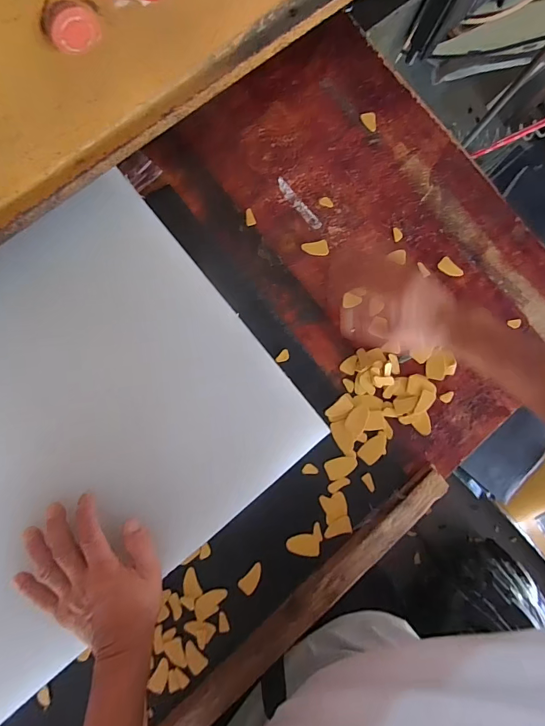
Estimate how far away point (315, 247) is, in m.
0.53
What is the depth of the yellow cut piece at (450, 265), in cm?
54.8
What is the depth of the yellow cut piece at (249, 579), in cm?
47.6
